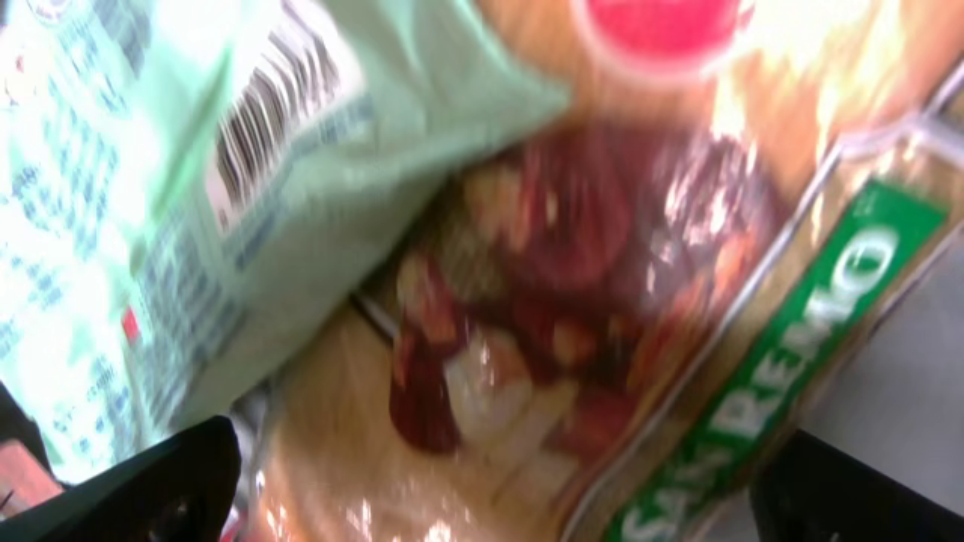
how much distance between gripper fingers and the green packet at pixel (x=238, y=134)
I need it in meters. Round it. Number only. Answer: 0.07
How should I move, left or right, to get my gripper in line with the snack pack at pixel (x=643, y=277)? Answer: right
